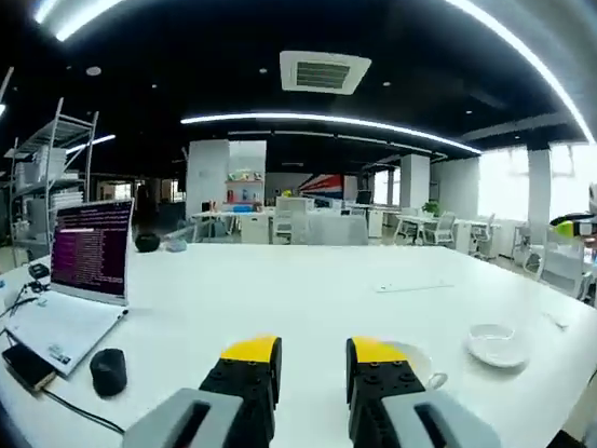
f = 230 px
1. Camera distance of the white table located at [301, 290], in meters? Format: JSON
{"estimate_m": 0.597}
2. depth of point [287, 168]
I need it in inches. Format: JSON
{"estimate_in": 207.5}
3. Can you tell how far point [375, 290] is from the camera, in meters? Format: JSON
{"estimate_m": 0.593}
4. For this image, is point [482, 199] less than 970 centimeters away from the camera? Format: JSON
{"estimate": true}
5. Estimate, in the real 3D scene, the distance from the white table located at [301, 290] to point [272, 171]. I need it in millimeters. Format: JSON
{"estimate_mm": 4895}
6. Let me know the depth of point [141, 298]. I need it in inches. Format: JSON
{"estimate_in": 18.1}
